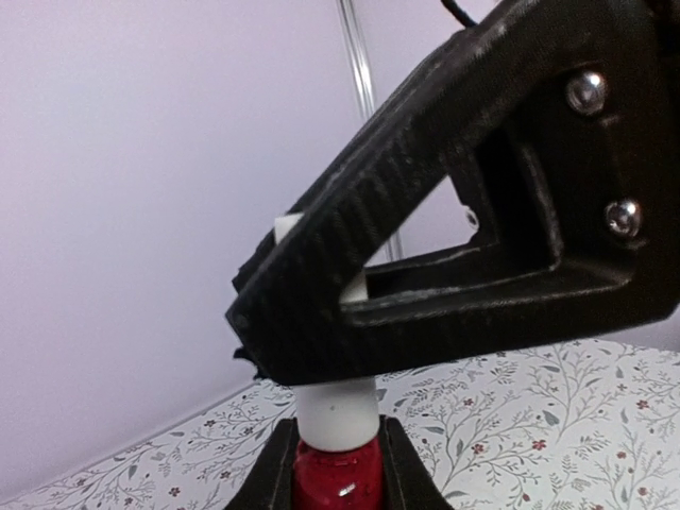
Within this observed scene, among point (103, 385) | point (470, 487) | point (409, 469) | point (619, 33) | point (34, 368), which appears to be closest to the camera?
point (619, 33)

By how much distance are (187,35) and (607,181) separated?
651 mm

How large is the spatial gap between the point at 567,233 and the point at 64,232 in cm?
56.0

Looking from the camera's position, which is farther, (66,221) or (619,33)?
(66,221)

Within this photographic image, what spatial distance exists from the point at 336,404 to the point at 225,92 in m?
0.614

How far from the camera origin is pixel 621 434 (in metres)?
0.300

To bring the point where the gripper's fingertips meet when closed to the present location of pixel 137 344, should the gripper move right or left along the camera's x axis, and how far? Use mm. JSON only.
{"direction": "left", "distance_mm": 309}

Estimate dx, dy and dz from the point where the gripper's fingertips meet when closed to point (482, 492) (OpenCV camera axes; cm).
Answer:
(15.4, 20.4, 20.9)

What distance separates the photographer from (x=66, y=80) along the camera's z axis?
0.390 m

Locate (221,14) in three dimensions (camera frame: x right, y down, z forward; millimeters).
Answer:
(-208, -428, 540)

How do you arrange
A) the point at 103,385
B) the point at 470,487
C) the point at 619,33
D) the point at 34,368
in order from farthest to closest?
the point at 103,385 → the point at 34,368 → the point at 470,487 → the point at 619,33

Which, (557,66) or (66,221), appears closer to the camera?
(557,66)

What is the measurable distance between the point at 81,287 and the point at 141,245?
11.4cm

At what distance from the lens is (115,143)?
0.456 m

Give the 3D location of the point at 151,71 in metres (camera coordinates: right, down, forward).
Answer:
(-0.294, -0.284, 0.477)

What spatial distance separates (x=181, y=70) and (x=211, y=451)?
0.591 metres

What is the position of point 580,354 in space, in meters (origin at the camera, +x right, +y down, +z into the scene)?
(0.388, 0.165, 0.470)

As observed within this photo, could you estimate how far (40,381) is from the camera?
38.7cm

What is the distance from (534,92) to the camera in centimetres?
4.9

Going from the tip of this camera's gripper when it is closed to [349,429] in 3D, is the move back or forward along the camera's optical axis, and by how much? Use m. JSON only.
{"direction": "back", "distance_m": 0.027}

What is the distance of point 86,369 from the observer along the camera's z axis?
1.433ft

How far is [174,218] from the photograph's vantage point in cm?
52.8

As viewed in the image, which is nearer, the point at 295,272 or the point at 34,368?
the point at 295,272

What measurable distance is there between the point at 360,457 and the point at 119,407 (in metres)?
0.568

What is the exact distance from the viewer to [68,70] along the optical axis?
390mm

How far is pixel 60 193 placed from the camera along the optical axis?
40.7 centimetres

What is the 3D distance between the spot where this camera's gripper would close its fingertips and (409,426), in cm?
39.9
